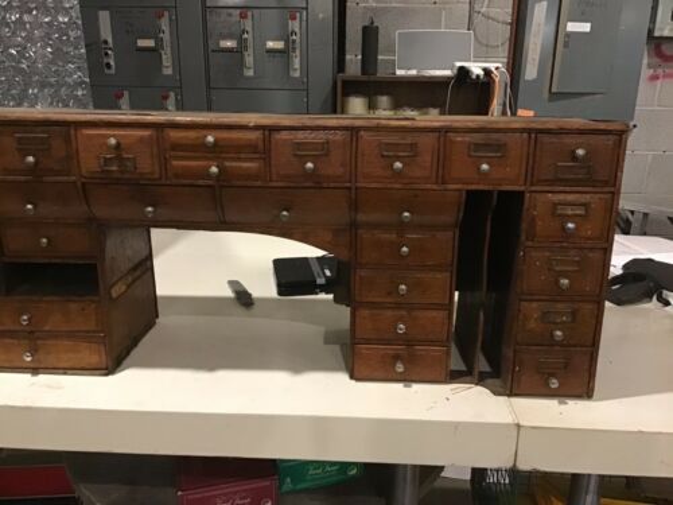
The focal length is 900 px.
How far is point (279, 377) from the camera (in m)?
1.686
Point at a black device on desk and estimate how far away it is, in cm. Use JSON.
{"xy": [306, 275], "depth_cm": 211.1}
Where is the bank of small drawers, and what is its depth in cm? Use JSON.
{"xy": [563, 264], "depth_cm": 156.3}
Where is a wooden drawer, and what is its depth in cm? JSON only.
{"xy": [152, 204], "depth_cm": 159.2}
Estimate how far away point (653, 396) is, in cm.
163.3
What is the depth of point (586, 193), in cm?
153.4
